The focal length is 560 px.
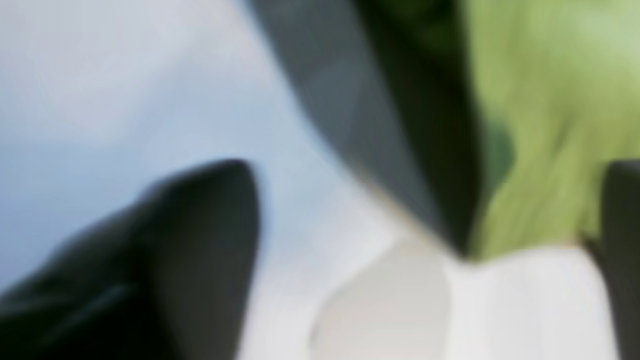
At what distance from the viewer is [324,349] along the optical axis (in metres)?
0.126

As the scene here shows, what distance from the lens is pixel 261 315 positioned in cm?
12.2

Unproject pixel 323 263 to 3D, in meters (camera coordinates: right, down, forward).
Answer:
(0.001, 0.019, 0.131)

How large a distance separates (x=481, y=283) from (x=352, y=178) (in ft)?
0.156

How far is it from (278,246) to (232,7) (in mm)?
53

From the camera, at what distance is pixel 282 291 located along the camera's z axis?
12.5 centimetres

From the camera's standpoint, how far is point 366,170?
5.54 inches

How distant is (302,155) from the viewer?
0.438 ft

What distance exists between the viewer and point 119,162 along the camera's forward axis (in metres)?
0.115

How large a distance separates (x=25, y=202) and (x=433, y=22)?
3.96 inches

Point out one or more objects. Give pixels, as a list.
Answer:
- t-shirt (615, 39)

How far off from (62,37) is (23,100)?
0.045 feet

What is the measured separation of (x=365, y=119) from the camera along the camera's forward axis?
0.144 metres

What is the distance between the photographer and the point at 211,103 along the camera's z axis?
12.6 cm

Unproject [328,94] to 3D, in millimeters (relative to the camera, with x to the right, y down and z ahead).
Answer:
(3, -20, 140)
